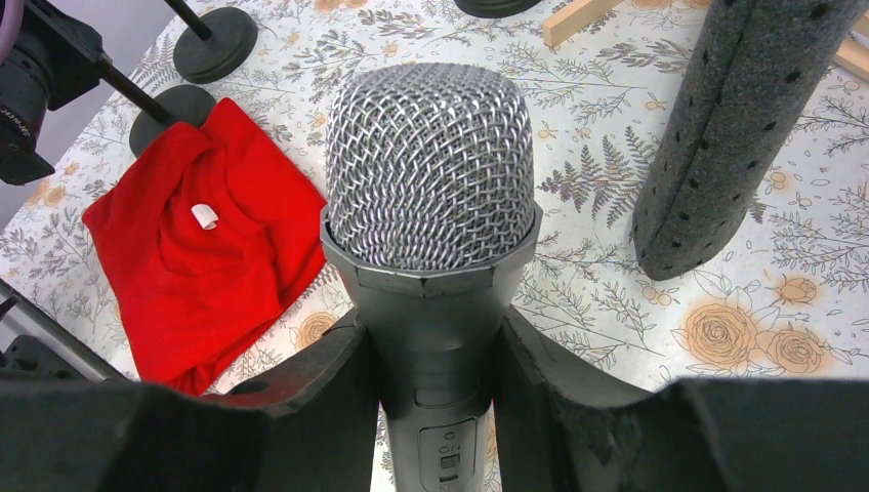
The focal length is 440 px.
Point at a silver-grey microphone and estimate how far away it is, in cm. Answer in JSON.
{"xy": [429, 231], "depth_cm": 8.7}
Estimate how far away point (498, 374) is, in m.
0.11
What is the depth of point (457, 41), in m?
0.45
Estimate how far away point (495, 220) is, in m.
0.09
